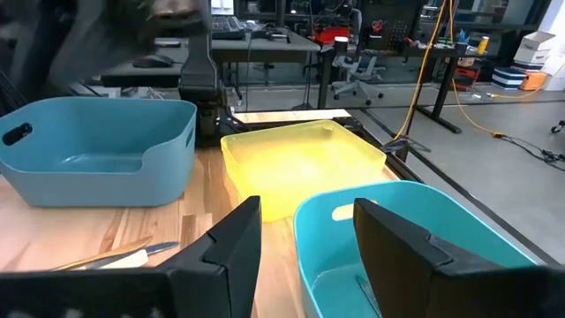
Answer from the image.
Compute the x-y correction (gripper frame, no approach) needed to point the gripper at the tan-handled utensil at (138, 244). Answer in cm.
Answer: Left 21.7 centimetres, down 19.1 centimetres
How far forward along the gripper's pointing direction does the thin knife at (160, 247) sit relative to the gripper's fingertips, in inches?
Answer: Approx. 8.8 inches
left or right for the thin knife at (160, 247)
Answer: Left
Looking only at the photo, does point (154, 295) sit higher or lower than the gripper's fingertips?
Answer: Lower
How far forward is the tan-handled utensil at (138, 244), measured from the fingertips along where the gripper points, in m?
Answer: Approx. 0.227 metres
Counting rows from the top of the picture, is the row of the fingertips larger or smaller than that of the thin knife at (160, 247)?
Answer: Smaller
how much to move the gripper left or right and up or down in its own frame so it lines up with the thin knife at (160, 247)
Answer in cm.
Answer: Left 18.5 centimetres, down 19.3 centimetres
